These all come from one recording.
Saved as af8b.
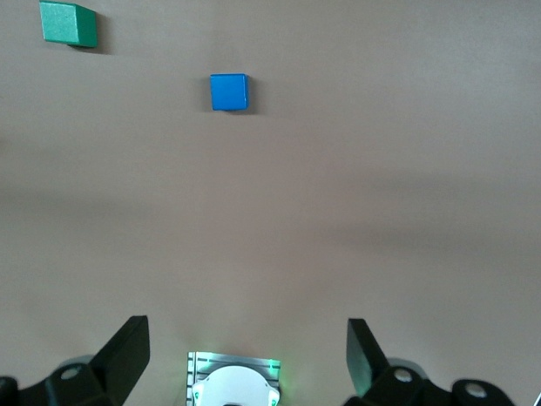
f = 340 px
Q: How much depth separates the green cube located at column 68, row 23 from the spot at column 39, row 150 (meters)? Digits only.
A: 0.111
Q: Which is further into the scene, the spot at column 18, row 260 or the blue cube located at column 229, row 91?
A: spot at column 18, row 260
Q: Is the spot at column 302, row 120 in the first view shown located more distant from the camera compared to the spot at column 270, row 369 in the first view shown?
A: No.
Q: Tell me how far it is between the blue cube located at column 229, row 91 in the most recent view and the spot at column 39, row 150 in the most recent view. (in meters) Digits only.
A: 0.349
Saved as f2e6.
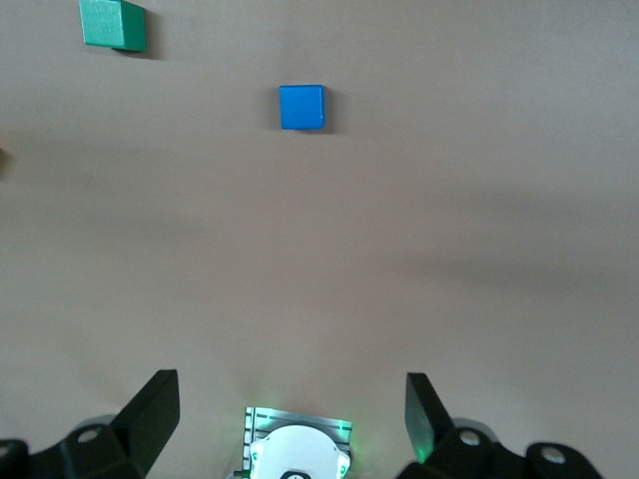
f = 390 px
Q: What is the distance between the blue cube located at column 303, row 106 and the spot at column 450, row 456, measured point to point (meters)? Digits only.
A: 0.420
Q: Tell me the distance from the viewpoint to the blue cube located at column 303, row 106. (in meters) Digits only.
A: 0.455
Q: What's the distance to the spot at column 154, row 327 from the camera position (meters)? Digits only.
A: 0.649
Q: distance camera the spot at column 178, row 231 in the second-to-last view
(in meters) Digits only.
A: 0.612
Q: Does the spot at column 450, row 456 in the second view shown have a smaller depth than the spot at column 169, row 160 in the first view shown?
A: Yes.
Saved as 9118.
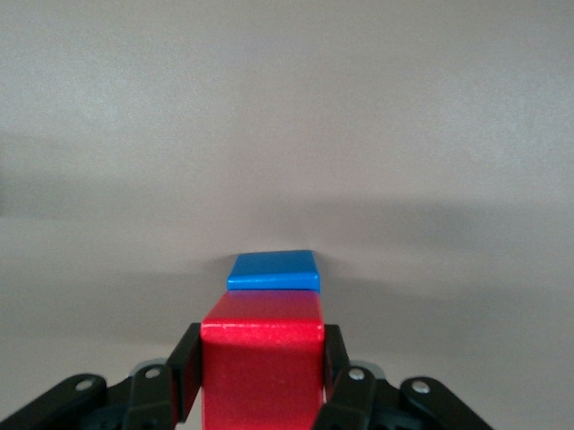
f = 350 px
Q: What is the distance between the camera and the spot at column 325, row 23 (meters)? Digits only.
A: 0.212
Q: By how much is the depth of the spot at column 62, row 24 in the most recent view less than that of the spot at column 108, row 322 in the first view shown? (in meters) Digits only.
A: 0.472
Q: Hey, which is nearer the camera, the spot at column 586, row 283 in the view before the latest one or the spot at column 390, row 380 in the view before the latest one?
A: spot at column 586, row 283 in the view before the latest one
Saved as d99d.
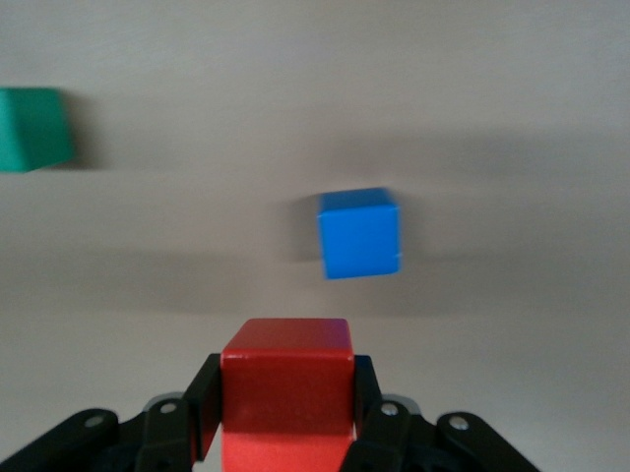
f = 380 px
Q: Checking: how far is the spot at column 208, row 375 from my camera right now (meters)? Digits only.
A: 0.138
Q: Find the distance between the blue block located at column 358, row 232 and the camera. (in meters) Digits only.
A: 0.246
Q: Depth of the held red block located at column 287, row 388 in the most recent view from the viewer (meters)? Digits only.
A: 0.142
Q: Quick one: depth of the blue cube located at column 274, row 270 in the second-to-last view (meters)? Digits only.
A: 0.195
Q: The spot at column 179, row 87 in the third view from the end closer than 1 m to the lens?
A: Yes.
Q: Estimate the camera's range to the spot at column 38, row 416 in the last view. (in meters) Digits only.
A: 0.370
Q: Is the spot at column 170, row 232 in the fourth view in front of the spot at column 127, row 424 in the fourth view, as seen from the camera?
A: No.
